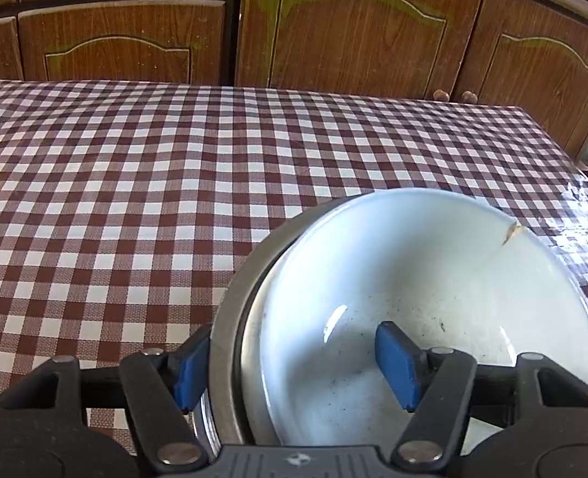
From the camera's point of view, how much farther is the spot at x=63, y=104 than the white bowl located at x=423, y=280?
28.4 cm

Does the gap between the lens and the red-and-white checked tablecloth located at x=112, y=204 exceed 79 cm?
no

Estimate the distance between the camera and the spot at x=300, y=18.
54.7 cm

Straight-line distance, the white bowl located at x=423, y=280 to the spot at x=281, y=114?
35.3 cm

